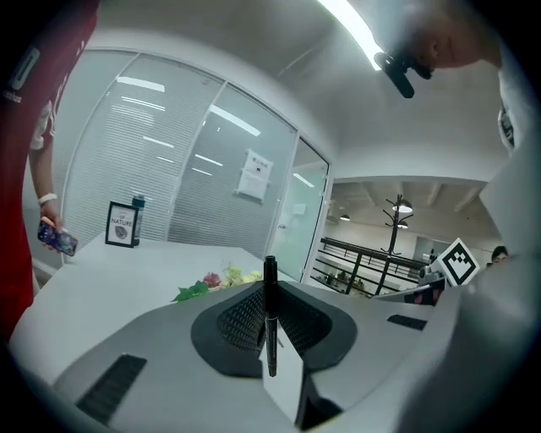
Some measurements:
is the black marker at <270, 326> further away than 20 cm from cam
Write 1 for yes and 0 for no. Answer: 0
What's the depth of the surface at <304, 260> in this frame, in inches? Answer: 82.2 in, roughly.
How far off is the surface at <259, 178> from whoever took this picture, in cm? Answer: The camera is 137.0 cm from the surface at <259, 178>.
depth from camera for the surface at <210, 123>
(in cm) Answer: It's about 98.8 cm away.
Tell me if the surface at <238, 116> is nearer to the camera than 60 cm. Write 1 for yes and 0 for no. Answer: 0
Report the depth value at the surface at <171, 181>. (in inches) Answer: I'd estimate 34.9 in.
